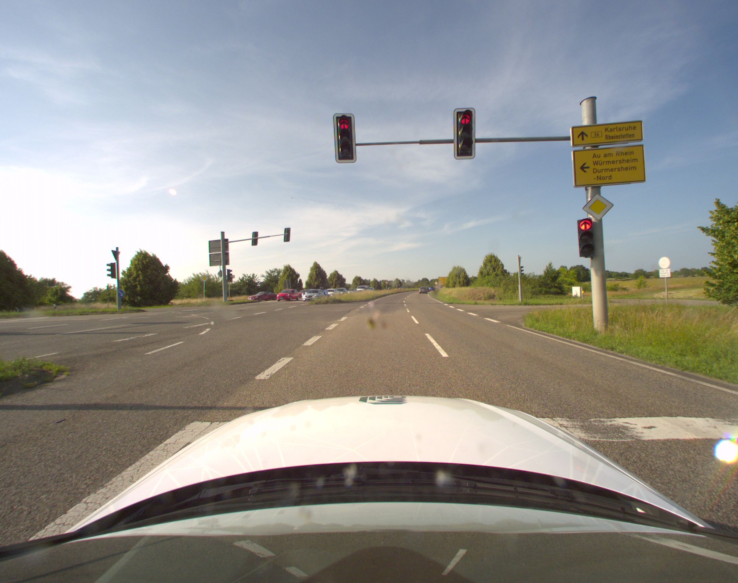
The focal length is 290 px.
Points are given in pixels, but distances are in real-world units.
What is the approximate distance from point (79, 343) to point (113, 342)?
33.2 inches

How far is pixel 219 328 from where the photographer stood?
39.0 ft

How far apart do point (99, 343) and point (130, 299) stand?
3663 cm

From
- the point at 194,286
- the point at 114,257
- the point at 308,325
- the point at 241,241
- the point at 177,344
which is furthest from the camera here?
the point at 194,286

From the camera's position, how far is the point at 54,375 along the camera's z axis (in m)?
5.28

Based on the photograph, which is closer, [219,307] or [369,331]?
[369,331]

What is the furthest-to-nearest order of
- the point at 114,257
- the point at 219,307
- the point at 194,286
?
the point at 194,286
the point at 219,307
the point at 114,257

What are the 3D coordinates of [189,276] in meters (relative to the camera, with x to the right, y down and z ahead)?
(-40.25, -3.28, 66.36)

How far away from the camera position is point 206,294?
59245 millimetres

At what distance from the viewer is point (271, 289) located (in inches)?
3031

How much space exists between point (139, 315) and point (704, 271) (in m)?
29.7

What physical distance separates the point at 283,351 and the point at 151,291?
41626 millimetres

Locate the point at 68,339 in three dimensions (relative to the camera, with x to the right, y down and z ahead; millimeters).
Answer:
(-9613, 1525, 9611)

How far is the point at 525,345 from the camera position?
23.9 ft

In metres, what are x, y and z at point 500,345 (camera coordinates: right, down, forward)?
(3.43, 1.39, 7.39)

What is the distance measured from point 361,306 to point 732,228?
20533mm

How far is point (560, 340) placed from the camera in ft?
26.2

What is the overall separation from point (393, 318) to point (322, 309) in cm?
882

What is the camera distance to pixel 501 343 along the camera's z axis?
7688 millimetres

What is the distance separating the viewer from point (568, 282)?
27645 millimetres

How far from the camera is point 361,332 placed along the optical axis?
9.82 metres

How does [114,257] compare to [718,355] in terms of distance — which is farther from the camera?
[114,257]

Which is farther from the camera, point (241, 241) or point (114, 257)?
point (241, 241)
